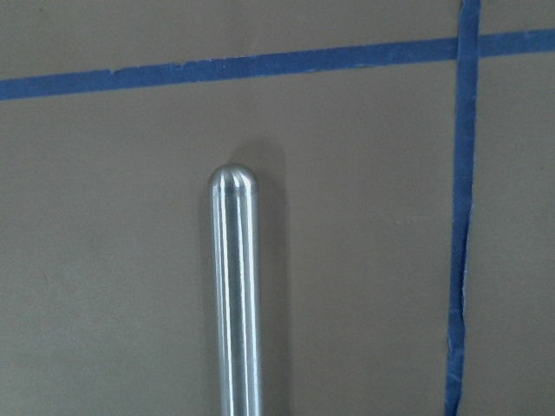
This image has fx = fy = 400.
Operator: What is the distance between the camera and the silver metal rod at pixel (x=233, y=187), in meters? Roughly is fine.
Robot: About 0.20 m.
